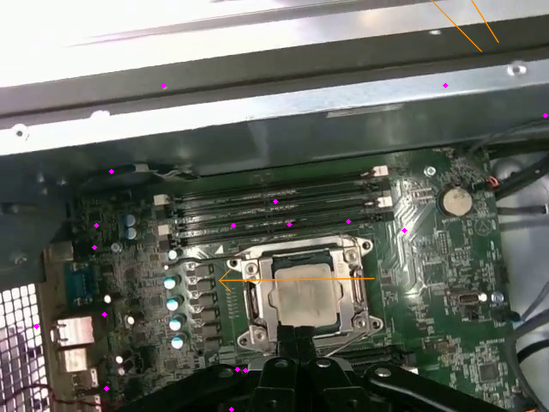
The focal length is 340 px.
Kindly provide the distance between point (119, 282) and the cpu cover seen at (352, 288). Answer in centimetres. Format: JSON {"estimate_cm": 16.4}
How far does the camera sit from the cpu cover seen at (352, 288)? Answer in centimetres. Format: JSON {"estimate_cm": 23.3}
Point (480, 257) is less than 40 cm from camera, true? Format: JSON {"estimate": true}
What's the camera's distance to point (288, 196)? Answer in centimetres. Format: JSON {"estimate_cm": 23.9}
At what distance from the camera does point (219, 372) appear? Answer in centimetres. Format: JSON {"estimate_cm": 10.7}
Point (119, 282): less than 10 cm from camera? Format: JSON {"estimate": false}
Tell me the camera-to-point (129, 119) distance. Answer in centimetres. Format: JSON {"estimate_cm": 9.3}
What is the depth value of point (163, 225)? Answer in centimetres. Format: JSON {"estimate_cm": 22.3}
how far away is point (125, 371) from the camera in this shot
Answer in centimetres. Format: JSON {"estimate_cm": 23.0}
